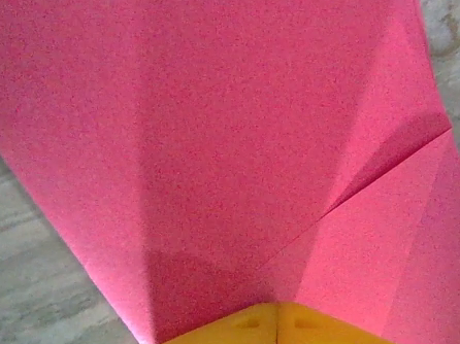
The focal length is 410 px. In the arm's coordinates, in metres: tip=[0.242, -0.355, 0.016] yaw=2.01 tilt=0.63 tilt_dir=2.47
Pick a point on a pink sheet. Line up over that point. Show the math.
Pink sheet: at (209, 101)
Going straight down, the gripper lands at: (274, 326)
Offset right in the picture: about -0.015 m
Offset up in the picture: about 0.051 m
Picture right, in the arm's axes = (cos(yaw), sin(yaw)) = (cos(2.01), sin(2.01)) = (-0.425, 0.905)
Picture up, in the arm's axes = (-sin(yaw), cos(yaw)) = (-0.905, -0.425)
Move = offset right * picture right + offset up * picture up = -0.015 * (-0.425, 0.905) + 0.051 * (-0.905, -0.425) = (-0.040, -0.035) m
New position = tip + move = (0.242, -0.355) + (-0.040, -0.035) = (0.202, -0.390) m
Distance to move = sqrt((-0.040)^2 + (-0.035)^2) = 0.053 m
Already lined up (within 0.02 m)? 0.053 >= 0.02, so no
